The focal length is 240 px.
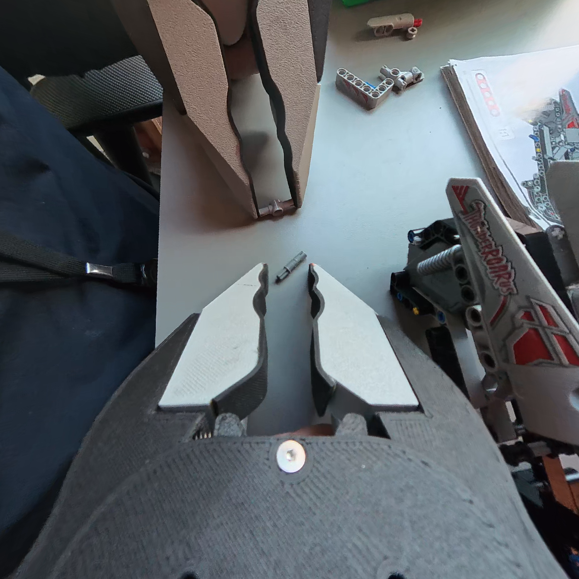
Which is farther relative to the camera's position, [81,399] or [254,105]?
[254,105]

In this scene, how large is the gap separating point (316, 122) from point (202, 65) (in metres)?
0.096

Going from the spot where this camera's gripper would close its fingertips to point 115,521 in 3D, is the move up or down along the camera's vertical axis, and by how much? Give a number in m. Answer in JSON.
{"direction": "down", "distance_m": 0.053}

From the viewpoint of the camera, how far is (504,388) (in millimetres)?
106

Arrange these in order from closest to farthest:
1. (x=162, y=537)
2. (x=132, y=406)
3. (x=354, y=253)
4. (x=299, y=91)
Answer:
(x=162, y=537), (x=132, y=406), (x=299, y=91), (x=354, y=253)

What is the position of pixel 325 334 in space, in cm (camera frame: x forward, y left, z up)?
(8.6, -1.3, -1.6)

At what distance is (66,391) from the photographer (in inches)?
5.41

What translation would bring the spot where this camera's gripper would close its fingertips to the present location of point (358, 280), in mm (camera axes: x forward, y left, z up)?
(1, -44, -9)

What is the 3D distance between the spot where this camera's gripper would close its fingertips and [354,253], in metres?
0.044

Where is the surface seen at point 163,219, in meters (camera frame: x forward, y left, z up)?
(0.166, 0.086, 0.048)

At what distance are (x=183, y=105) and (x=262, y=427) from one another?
0.171 metres

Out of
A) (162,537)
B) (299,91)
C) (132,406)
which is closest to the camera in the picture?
(162,537)

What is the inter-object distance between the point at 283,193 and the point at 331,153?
4.8 centimetres

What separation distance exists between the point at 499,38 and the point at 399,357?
0.296 metres

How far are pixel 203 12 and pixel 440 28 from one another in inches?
8.56

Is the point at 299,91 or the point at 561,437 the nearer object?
the point at 561,437

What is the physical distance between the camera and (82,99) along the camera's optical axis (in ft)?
0.918

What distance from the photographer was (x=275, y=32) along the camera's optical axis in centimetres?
11.3

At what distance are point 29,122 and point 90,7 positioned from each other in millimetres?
119

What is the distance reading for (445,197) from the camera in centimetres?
16.7

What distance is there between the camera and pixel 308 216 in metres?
0.165

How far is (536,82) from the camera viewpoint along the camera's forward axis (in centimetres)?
18.6

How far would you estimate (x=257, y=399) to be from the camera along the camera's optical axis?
2.92 inches

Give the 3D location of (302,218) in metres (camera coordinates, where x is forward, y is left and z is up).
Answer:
(0.165, -0.009, 0.048)

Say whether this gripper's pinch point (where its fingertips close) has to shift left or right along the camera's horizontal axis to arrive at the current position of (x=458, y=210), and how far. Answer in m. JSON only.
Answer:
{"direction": "right", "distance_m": 0.061}

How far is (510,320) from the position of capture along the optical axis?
2.97 inches

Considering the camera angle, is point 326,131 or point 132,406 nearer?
point 132,406
